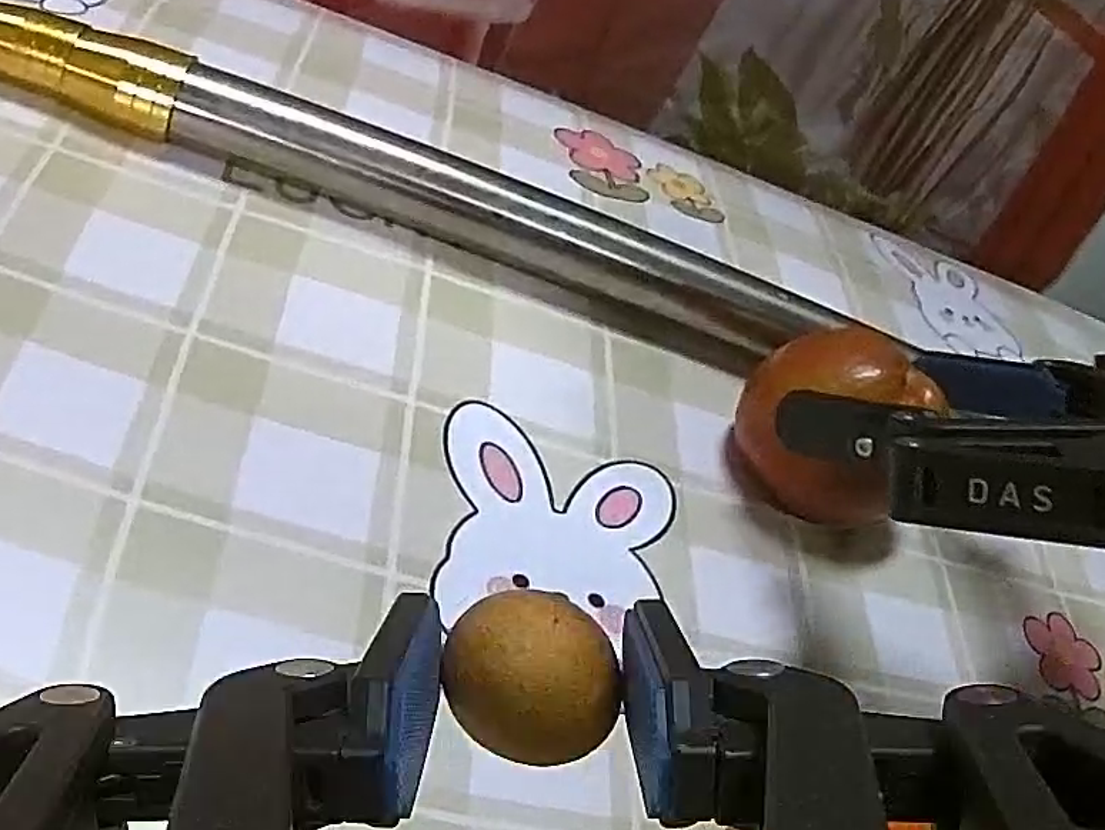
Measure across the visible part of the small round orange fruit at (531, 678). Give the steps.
Actual span ≈ 2.6 cm
Opposite edges: (531, 590), (531, 765)
Span in the image = 765 - 590 = 175 px
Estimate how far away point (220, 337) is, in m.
0.289
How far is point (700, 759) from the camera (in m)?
0.107
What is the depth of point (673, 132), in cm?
71.6
